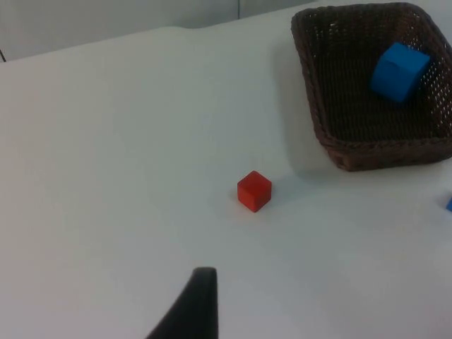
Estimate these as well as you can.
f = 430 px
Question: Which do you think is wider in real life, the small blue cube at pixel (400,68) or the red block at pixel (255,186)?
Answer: The small blue cube.

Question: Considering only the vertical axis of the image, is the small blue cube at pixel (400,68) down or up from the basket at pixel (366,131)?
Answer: Up.

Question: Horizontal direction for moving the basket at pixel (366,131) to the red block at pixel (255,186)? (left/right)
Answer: Left.

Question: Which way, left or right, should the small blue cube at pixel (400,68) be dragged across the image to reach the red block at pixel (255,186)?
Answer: Left.

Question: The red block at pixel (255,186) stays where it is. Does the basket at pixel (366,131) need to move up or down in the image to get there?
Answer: Down.

